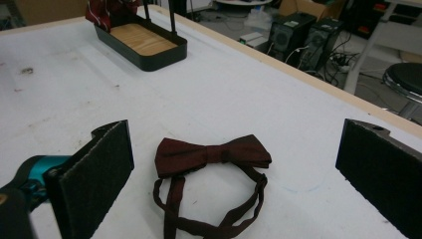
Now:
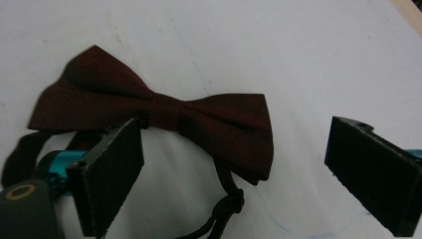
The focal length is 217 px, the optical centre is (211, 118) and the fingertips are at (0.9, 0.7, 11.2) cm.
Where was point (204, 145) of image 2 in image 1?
[236, 161]
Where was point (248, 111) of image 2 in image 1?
[249, 142]
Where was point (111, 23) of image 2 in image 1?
[164, 127]
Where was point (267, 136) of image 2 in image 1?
[264, 149]
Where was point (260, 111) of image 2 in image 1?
[254, 141]
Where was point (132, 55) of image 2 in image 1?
[181, 137]
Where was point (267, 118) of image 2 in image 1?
[259, 143]
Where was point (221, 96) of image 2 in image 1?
[234, 140]
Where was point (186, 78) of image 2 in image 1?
[212, 140]
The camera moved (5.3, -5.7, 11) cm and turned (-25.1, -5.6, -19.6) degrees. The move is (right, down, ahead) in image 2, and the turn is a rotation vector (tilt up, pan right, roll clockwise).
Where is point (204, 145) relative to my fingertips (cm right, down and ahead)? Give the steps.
Match in image 1: (236, 161)
Lens distortion: small
Corrected for the turn = (236, 161) rotated by (25.1, 5.6, 19.6) degrees = (258, 76)
Shift in y = 76 − 145 = -69 px
Pixels from centre = 76 − 118 = -42 px
Depth = (focal length × move down − pixels from centre × move ahead) ÷ shift = (217 × (-5.7) − (-42) × 11) ÷ (-69) = (-1236.9 − (-462)) ÷ (-69) = -774.9 ÷ (-69) = 11.2 cm
Right of the camera = (x − centre x) × depth ÷ focal length = (204 − 211) × 11.2 ÷ 217 = -0.4 cm
Down from the camera = (y − centre y) × depth ÷ focal length = (145 − 118) × 11.2 ÷ 217 = 1.4 cm
From the fingertips = (right, down, depth) − fingertips = (-0.4, 1.4, 11.2) − (0.9, 0.7, 11.2) = (-1.3, 0.7, 0.0) cm
If I closed now, would that point be between the fingertips? yes
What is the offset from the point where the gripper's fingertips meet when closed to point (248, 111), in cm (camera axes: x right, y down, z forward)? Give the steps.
Match in image 1: (249, 142)
Lens distortion: small
Corrected for the turn = (249, 142) rotated by (25.1, 5.6, 19.6) degrees = (279, 62)
Shift in y = 62 − 111 = -49 px
Pixels from centre = 62 − 118 = -56 px
Depth = (focal length × move down − pixels from centre × move ahead) ÷ shift = (217 × (-5.7) − (-56) × 11) ÷ (-49) = (-1236.9 − (-616)) ÷ (-49) = -620.9 ÷ (-49) = 12.7 cm
Right of the camera = (x − centre x) × depth ÷ focal length = (248 − 211) × 12.7 ÷ 217 = 2.2 cm
Down from the camera = (y − centre y) × depth ÷ focal length = (111 − 118) × 12.7 ÷ 217 = -0.4 cm
From the fingertips = (right, down, depth) − fingertips = (2.2, -0.4, 12.7) − (0.9, 0.7, 11.2) = (1.3, -1.1, 1.5) cm
If I closed now, would that point be between the fingertips? no
